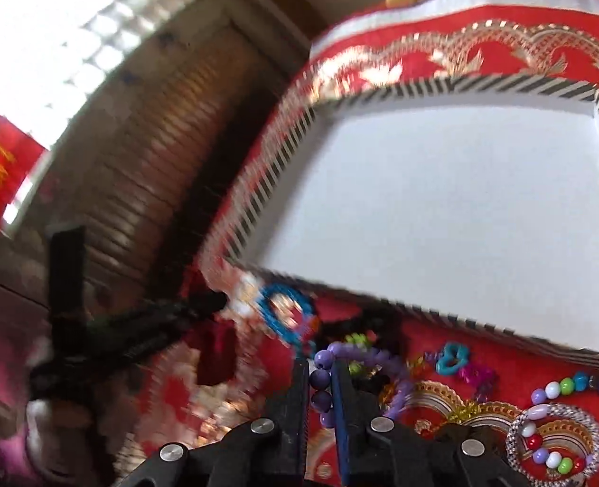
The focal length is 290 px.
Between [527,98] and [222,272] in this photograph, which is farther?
[222,272]

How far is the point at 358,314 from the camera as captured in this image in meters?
0.20

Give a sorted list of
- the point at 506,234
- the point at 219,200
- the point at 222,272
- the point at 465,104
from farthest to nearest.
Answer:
1. the point at 219,200
2. the point at 222,272
3. the point at 465,104
4. the point at 506,234

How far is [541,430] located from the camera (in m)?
0.09

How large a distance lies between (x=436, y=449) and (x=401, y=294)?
0.14 metres

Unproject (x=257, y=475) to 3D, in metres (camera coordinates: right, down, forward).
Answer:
(-0.012, 0.056, 0.055)

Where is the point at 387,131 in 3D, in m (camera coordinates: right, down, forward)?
(0.090, -0.122, 0.287)

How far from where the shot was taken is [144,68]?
0.42m

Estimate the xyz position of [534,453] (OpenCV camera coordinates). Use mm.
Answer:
(125, 104, 85)

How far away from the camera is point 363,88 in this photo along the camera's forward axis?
36.4 cm

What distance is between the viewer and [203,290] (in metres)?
0.24

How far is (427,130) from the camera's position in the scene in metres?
0.25

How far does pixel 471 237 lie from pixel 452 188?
4.8 cm

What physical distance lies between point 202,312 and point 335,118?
28.0 cm

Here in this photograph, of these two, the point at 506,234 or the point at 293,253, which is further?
the point at 293,253

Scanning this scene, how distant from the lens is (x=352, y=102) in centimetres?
31.6

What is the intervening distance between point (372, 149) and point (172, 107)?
408 millimetres

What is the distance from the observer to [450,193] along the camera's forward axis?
0.677ft

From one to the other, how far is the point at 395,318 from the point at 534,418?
0.11 metres

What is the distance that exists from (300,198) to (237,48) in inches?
19.53

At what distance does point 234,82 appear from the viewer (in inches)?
22.52

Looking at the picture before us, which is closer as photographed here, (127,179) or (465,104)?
(465,104)

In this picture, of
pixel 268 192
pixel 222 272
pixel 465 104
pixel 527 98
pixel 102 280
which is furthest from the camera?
pixel 102 280
